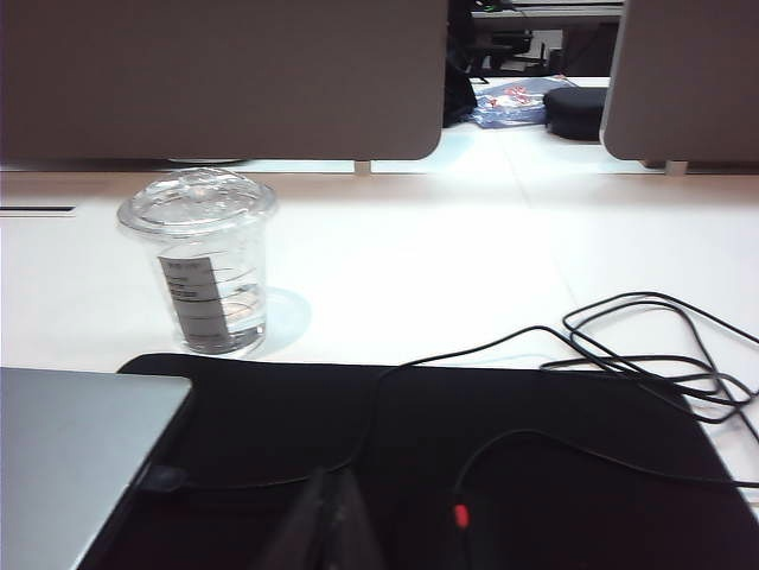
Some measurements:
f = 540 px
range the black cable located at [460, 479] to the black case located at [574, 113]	71.1 centimetres
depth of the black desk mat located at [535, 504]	25.8 centimetres
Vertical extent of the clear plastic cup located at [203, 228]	11.4 centimetres
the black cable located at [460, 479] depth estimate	27.0 centimetres
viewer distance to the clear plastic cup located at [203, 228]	31.4 centimetres
